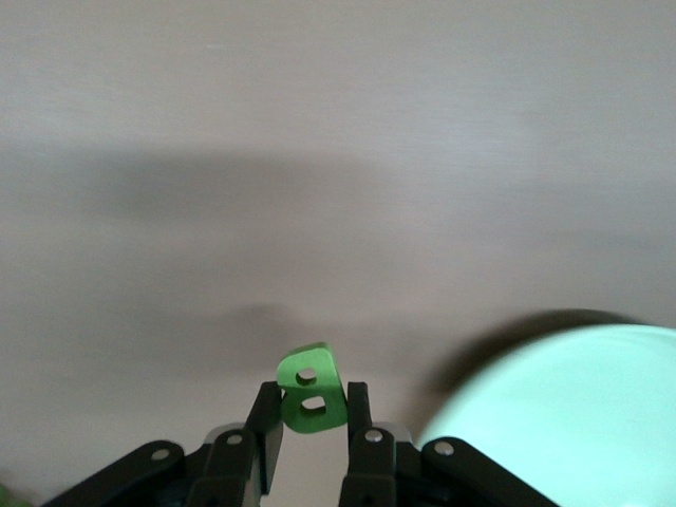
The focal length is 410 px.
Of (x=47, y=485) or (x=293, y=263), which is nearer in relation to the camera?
(x=293, y=263)

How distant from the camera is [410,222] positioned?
0.202 meters

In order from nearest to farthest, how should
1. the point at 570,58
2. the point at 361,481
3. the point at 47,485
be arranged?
the point at 361,481, the point at 570,58, the point at 47,485

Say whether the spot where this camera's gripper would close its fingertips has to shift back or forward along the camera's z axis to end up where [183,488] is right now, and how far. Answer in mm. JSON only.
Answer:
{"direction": "back", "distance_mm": 60}

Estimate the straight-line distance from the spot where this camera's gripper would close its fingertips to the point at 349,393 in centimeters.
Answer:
2.4

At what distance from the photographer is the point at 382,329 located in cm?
21.4

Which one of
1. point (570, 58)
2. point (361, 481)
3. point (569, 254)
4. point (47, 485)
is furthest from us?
point (47, 485)

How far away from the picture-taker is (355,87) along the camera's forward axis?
7.41 inches

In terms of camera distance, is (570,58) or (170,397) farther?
(170,397)

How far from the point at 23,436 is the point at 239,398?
4.78 inches

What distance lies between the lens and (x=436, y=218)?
202 millimetres

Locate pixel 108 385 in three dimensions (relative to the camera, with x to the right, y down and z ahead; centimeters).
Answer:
(-12.5, 7.0, 21.7)

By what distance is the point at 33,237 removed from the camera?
19.9 centimetres

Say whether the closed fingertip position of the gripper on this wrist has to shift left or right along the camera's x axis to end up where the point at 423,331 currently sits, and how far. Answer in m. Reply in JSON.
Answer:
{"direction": "right", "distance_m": 0.054}

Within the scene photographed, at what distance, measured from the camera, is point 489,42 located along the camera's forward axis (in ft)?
0.608

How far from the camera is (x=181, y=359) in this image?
0.706ft

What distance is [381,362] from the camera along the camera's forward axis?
218 mm

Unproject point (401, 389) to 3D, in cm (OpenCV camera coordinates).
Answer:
(3.3, 7.3, 22.1)

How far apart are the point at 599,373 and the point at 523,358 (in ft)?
0.190

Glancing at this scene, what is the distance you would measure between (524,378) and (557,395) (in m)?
0.023

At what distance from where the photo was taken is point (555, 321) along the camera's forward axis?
215 millimetres

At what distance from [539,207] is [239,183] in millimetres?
148

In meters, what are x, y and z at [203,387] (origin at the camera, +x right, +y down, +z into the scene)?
(-0.074, 0.071, 0.219)

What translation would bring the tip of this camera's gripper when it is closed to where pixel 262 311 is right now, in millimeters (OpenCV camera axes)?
(-29, -31, 47)

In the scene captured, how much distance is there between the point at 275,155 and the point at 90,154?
0.087 m

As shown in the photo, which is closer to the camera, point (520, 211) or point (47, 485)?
point (520, 211)

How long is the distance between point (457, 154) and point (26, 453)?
11.08 inches
